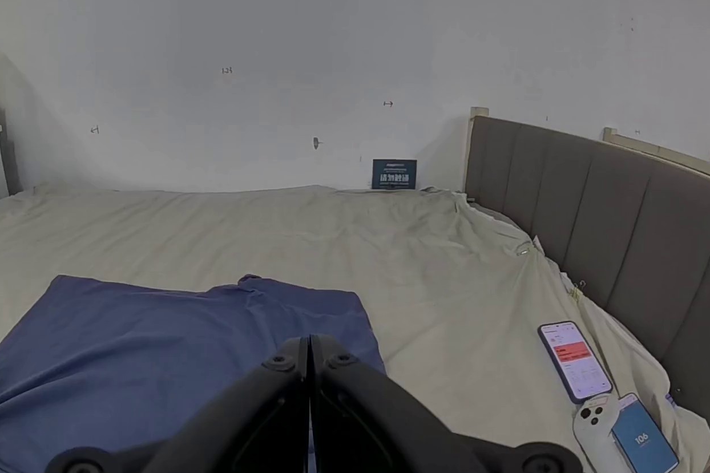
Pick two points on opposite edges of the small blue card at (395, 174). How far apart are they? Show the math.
Actual size: about 17.5 cm
Edges: (372, 174), (415, 174)
Size in the image = 415 - 372 = 43 px
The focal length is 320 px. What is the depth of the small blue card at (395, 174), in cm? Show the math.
Depth = focal length * actual size / size in the image = 320 * 17.5 / 43 = 130.2 cm
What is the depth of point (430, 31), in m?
1.078
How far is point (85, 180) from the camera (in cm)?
128.1
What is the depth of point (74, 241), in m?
0.729
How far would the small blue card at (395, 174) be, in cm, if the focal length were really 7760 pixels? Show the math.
Depth = focal length * actual size / size in the image = 7760 * 17.5 / 43 = 3158.1 cm
